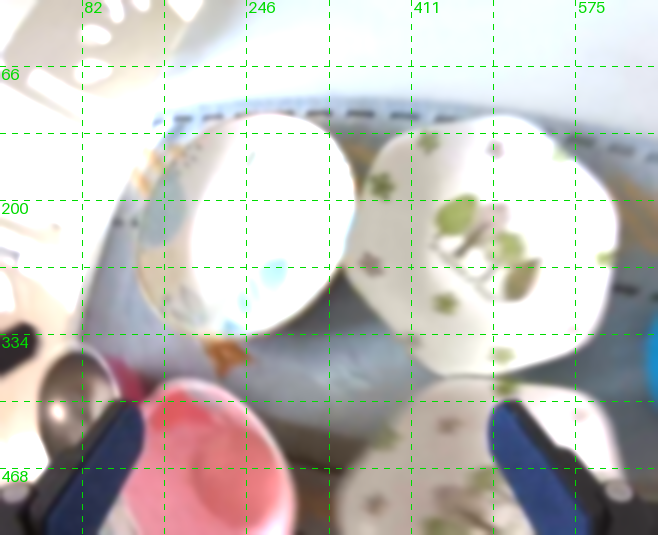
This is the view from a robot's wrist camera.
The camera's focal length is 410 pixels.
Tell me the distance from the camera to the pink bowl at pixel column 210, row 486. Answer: roughly 28.9 centimeters
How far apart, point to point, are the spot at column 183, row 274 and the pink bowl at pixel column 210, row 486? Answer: roughly 19.1 centimeters
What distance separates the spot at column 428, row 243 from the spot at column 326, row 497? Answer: roughly 20.1 centimeters
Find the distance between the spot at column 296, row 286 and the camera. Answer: roughly 31.9 centimeters
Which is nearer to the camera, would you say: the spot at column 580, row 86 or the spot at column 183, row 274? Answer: the spot at column 580, row 86
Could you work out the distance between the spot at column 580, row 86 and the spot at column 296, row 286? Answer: roughly 29.4 centimeters
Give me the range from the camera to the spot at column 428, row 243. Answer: roughly 28.9 centimeters
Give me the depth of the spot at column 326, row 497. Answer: roughly 26.8 centimeters
